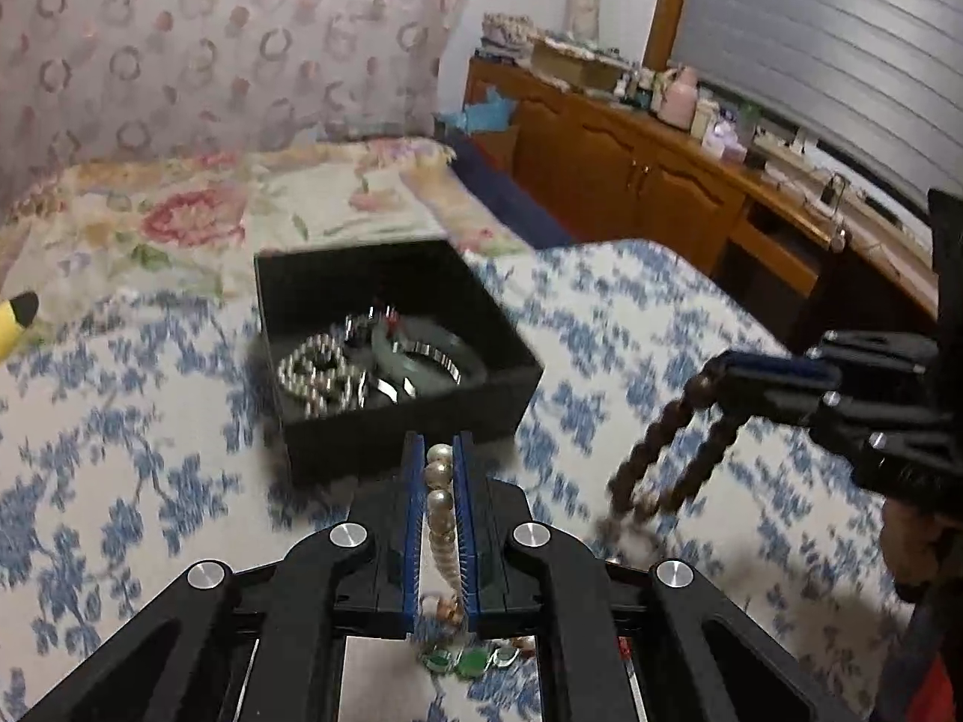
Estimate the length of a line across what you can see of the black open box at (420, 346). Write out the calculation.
True size ~ 14.3 cm
Opposite edges: (272, 371), (516, 331)
Size in pixels = sqrt((516 - 272)**2 + (371 - 331)**2) = 247 px
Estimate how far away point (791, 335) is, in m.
0.688
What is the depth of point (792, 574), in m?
0.194
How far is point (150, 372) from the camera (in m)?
0.249
